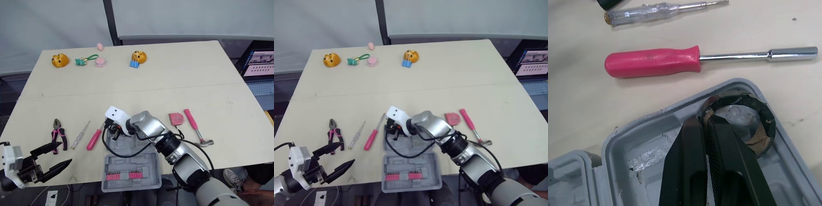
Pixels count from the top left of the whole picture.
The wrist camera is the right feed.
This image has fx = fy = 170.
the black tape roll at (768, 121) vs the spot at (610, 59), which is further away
spot at (610, 59)
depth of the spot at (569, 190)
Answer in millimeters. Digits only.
136
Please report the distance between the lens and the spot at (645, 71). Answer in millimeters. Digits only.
151
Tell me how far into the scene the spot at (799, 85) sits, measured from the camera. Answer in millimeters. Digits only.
134
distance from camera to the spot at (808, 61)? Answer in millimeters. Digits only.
139
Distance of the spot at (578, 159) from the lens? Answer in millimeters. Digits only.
130
